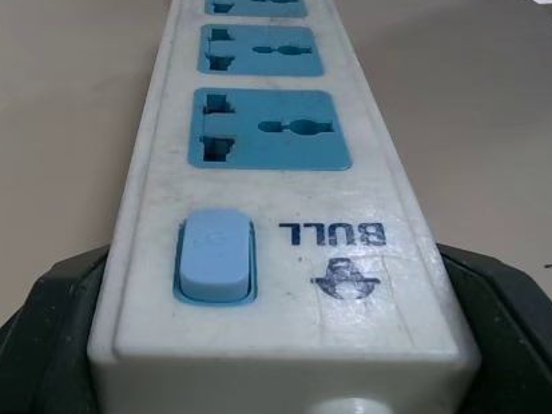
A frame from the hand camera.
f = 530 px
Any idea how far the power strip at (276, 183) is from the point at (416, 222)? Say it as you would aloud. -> Three centimetres.
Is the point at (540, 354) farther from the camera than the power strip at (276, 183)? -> Nope.
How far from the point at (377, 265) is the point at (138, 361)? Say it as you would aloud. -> Four centimetres.
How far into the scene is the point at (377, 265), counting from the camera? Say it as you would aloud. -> Nine centimetres.
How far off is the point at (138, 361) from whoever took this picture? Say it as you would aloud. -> Seven centimetres.
